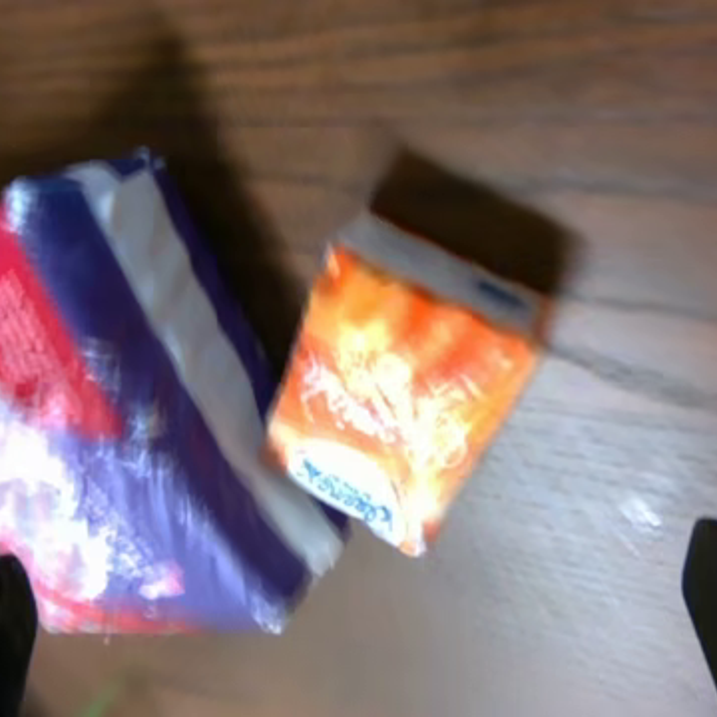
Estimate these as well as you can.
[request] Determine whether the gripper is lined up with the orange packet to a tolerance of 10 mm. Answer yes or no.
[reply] no
